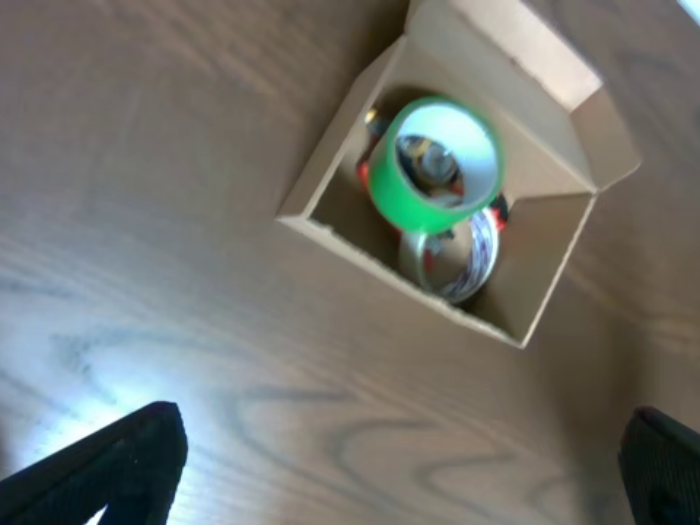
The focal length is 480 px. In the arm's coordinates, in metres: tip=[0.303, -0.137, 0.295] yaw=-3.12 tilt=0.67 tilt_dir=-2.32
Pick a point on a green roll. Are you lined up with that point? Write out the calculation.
Green roll: pixel (436, 118)
Spot straight below the gripper: (206, 305)
Gap right in the picture ≈ 0.139 m
Gap up in the picture ≈ 0.138 m
Picture right, in the arm's axes = (cos(yaw), sin(yaw)) = (cos(-3.12), sin(-3.12)) = (-1.000, -0.022)
Picture up, in the arm's axes = (-sin(yaw), cos(yaw)) = (0.022, -1.000)
Move = gap right × picture right + gap up × picture up = 0.139 × (-1.000, -0.022) + 0.138 × (0.022, -1.000) = (-0.136, -0.141) m
New position = tip + move = (0.303, -0.137) + (-0.136, -0.141) = (0.167, -0.278) m
Length of the move = √((-0.136)² + (-0.141)²) = 0.196 m
Lined up (within 0.02 m)? 0.196 ≥ 0.02, so no
